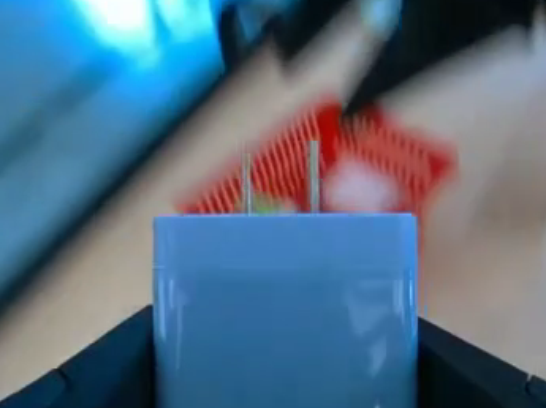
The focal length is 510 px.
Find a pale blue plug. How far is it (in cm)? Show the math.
Pixel: (285, 362)
Endpoints: (155, 366), (417, 366)
Apparent size = 417 − 155 = 262 px
Real size ≈ 4.4 cm
Depth = focal length × real size / apparent size = 510 × 4.4 / 262 = 8.6 cm
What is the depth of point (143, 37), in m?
2.159
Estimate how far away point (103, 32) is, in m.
2.221
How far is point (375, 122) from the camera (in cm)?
35.8
